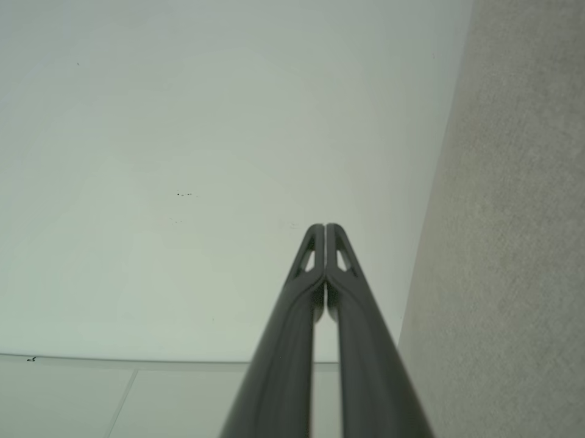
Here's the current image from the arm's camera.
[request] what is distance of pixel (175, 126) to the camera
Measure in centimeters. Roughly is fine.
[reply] 57
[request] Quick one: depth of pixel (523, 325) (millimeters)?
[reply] 176
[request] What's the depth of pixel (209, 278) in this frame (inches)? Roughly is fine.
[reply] 29
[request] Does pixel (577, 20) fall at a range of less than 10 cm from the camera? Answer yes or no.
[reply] no
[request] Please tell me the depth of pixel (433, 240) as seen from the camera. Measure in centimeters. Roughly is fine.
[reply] 35
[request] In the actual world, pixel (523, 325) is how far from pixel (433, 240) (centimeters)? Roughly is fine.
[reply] 18
